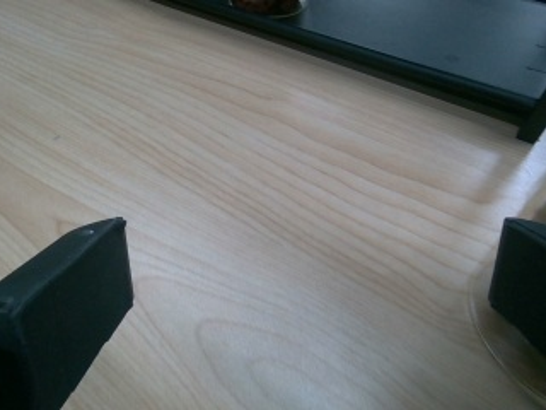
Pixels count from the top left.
Taking point (188, 277) as the reference, point (53, 195) is farther away by 25 mm.
Measured from the camera, point (314, 313) is 130 mm away.
In this image, the depth of point (16, 29) is roughly 269 mm.
From the viewpoint of this photo, point (205, 132) is 197 mm away.
The distance from the camera to point (417, 128) comes out to 205 mm.
